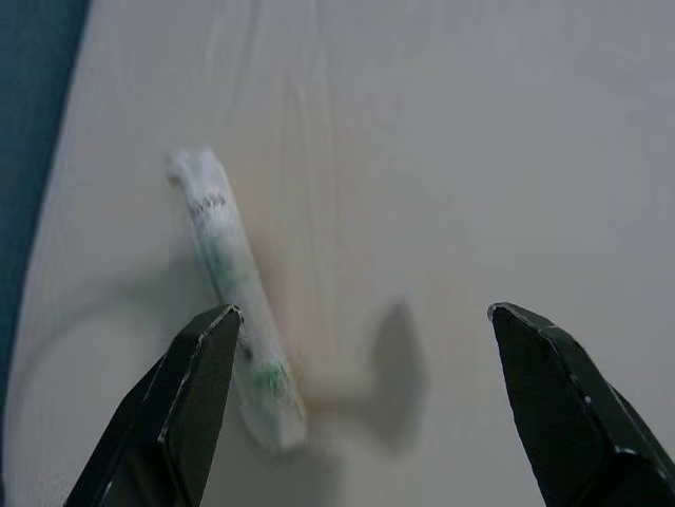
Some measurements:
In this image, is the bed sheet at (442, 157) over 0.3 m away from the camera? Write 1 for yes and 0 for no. 0
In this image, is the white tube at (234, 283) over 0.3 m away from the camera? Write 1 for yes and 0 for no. 0
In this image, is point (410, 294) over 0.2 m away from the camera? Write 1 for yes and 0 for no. 0
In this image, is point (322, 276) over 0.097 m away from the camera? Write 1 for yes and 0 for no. 1
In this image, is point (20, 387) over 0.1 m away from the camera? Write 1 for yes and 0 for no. 1
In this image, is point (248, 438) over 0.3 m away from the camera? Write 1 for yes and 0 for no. 0
